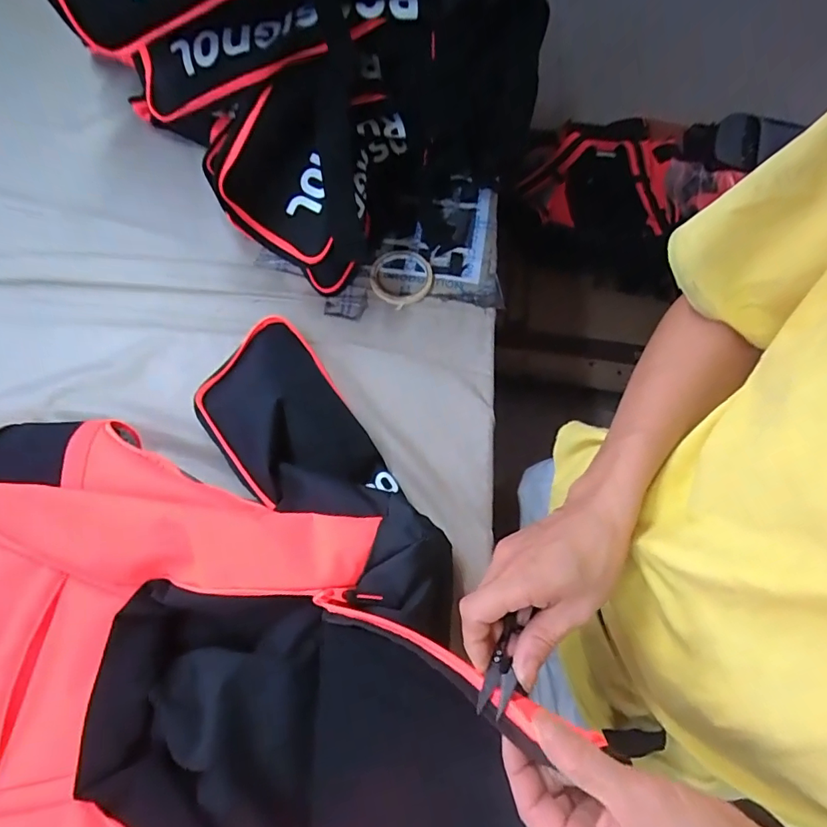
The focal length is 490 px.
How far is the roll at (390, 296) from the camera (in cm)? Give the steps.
Opposite edges: (369, 279), (434, 279)
Actual span ≈ 9.6 cm
Span in the image = 434 - 369 = 65 px
Depth = focal length · actual span / span in the image = 490 · 9.6 / 65 = 72.4 cm
